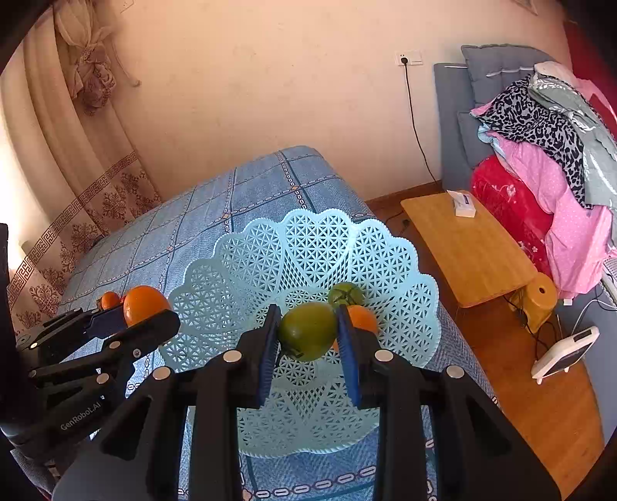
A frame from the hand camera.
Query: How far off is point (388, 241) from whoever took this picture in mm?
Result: 199
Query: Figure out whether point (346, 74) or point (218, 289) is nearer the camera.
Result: point (218, 289)
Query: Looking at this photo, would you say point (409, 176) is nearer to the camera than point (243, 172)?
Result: no
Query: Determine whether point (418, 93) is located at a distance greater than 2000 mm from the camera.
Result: no
